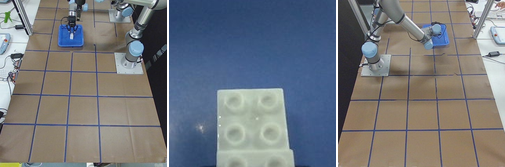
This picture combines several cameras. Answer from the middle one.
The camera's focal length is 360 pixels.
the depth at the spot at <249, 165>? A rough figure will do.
Somewhere near 15 cm.
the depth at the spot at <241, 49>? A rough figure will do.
Somewhere near 21 cm.
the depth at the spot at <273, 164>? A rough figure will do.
Somewhere near 15 cm.
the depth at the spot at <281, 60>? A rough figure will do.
Somewhere near 21 cm.
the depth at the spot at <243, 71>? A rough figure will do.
Somewhere near 20 cm.
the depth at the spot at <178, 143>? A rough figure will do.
Somewhere near 18 cm.
